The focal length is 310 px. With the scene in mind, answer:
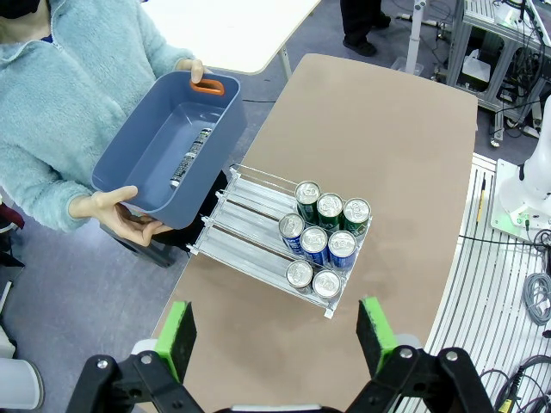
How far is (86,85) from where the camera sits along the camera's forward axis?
482 mm

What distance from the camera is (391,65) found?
2.05m

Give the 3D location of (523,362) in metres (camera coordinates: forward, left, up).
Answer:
(0.588, -0.688, -0.432)

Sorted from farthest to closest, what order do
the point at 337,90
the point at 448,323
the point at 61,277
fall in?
the point at 61,277 > the point at 337,90 > the point at 448,323

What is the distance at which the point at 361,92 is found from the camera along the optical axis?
864 millimetres

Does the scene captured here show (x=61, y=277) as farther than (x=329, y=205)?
Yes

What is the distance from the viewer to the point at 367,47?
2.09m

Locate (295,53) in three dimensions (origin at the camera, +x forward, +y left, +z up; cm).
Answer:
(229.9, -14.8, 125.6)

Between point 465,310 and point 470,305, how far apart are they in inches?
0.82

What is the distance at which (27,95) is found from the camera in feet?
1.31

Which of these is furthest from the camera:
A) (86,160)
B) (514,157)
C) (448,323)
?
(514,157)

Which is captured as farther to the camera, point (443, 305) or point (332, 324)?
point (443, 305)

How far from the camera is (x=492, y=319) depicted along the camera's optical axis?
0.66 m

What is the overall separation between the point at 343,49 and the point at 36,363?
3434mm

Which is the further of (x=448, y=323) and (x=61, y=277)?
(x=61, y=277)

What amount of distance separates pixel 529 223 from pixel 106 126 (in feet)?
3.70

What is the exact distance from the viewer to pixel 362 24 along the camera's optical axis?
74.51 inches

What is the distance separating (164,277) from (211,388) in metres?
1.22

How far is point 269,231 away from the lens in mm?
739

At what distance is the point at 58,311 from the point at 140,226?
1934mm

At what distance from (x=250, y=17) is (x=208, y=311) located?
3.811 feet

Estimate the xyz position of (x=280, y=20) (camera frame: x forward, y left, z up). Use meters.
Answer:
(1.107, -0.011, 0.770)

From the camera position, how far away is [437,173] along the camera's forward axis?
722 mm
